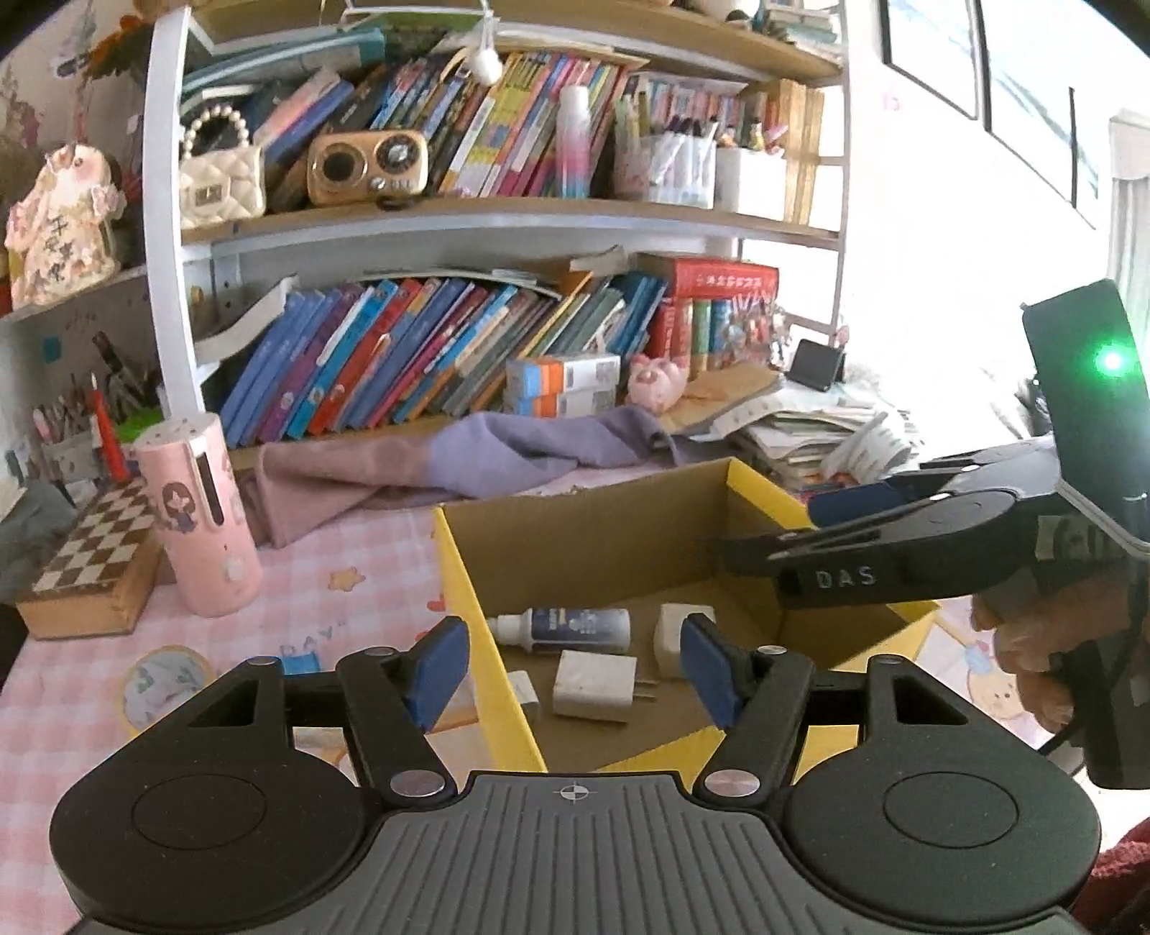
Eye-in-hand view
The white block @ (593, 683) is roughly 5cm across.
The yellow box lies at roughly 41cm from the camera.
